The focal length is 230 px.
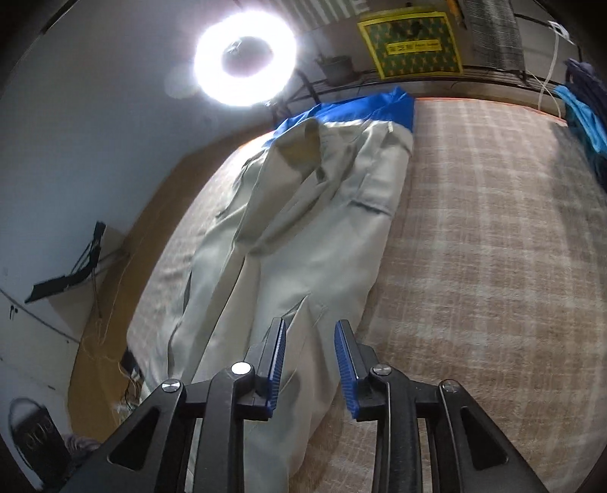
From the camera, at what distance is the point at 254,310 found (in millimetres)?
212

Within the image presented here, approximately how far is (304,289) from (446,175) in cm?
18.5

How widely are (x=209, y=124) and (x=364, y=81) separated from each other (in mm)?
1664

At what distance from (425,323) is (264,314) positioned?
13.3cm

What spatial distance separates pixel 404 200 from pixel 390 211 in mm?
34

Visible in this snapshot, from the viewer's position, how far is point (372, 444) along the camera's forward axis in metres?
0.12

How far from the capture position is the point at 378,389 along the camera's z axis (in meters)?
0.07

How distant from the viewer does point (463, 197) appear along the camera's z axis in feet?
0.58

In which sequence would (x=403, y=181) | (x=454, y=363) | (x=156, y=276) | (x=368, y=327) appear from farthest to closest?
(x=156, y=276)
(x=403, y=181)
(x=368, y=327)
(x=454, y=363)

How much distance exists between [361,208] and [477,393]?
0.18m

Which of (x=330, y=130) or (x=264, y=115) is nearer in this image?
(x=330, y=130)

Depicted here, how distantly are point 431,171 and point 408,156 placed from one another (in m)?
0.04

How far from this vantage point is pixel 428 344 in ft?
0.46

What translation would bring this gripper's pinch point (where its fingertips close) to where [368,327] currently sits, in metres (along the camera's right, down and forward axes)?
(0.047, 0.012, 0.039)

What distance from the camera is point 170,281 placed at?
370mm

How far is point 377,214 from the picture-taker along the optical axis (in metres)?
0.20

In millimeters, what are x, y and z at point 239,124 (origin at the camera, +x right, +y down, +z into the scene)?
(-559, -1202, 1727)

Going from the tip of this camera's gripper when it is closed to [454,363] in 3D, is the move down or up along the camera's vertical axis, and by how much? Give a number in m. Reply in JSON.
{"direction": "down", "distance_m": 0.031}

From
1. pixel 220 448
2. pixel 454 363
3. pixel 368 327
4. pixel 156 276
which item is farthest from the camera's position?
pixel 156 276

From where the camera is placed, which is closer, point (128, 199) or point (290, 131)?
point (290, 131)

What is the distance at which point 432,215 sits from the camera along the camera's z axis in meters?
0.19

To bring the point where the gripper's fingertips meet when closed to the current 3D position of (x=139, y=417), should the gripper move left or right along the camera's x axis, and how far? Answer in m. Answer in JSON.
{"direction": "left", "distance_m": 0.052}

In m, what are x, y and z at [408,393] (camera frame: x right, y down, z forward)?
(0.034, 0.043, 0.063)

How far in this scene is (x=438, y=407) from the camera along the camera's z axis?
58 millimetres

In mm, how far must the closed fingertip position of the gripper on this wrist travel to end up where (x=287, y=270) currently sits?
88

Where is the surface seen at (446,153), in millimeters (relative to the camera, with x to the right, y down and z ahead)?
(164, -126, 213)

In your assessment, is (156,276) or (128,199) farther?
(128,199)
